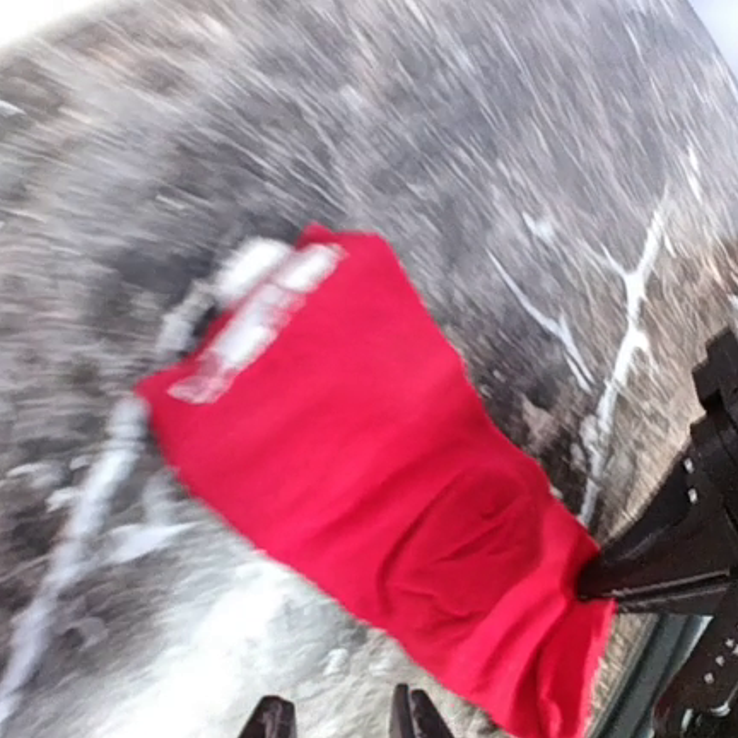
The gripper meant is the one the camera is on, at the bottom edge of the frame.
Relative to the claw's center line in the wrist camera, how far up or down is the red cloth at [339, 438]? Answer in meters.
=> up by 0.013 m
What advance is still needed to bring the fingertips level with the red cloth at [339, 438]? Answer in meters.
=> approx. 0.076 m
